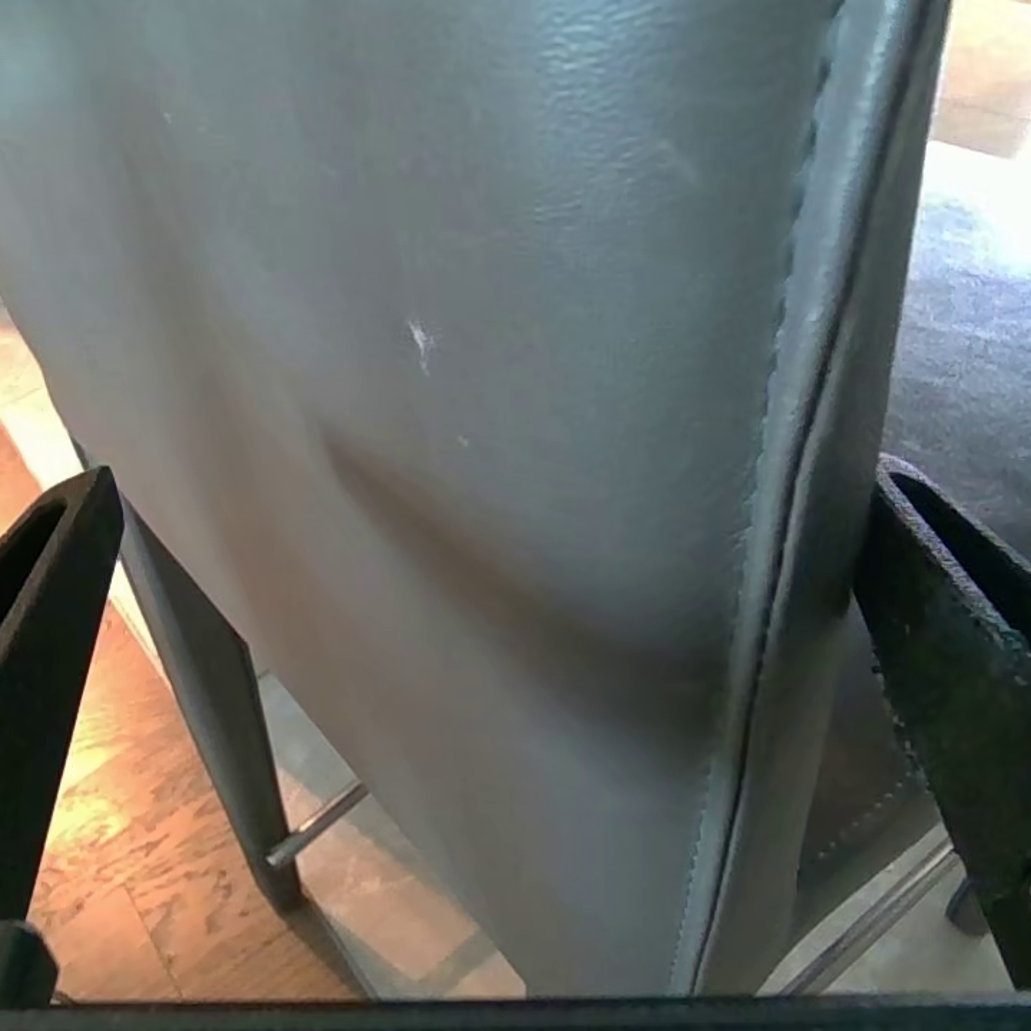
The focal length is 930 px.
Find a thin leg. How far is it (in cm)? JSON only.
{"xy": [204, 653], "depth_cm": 53.4}
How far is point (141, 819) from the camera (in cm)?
85.1
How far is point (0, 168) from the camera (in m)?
0.242
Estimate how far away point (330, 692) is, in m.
0.240
